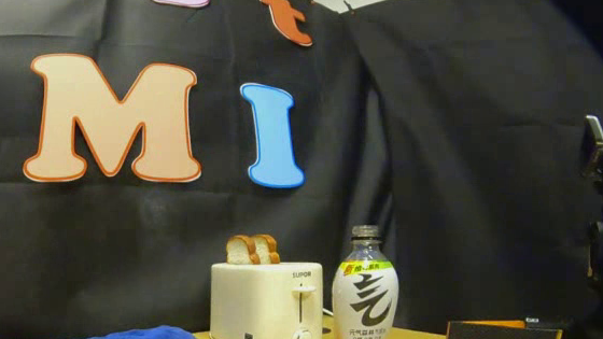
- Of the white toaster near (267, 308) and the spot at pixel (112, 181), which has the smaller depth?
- The white toaster near (267, 308)
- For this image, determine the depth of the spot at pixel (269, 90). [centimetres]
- 95.3 centimetres
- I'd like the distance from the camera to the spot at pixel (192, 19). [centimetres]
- 88.3 centimetres
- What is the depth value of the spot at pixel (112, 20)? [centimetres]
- 72.5 centimetres
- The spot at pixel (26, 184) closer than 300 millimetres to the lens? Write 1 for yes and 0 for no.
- 0
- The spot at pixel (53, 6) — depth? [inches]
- 25.1 inches
